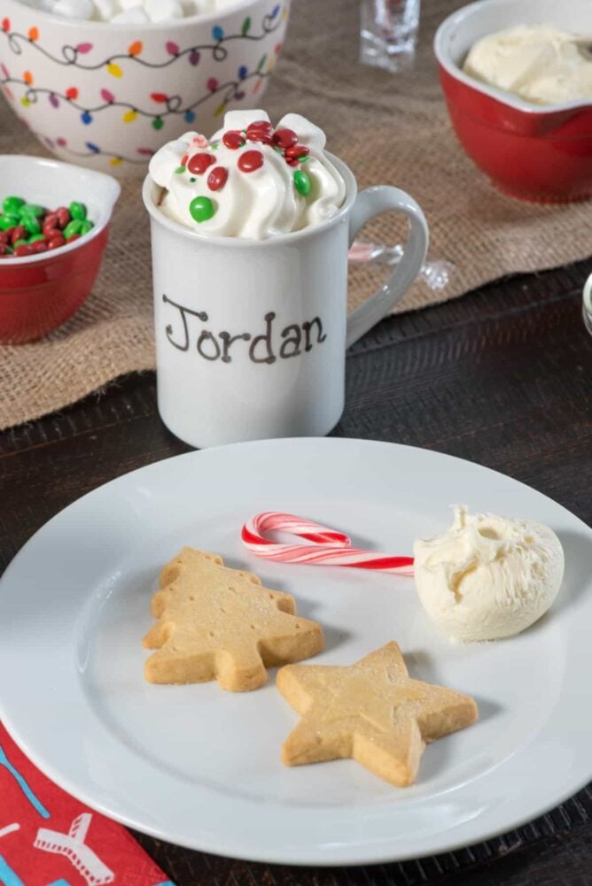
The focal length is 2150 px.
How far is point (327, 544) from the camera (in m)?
0.85
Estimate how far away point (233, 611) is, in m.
0.81
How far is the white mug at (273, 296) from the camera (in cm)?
90.1
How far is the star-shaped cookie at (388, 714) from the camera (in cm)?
77.3
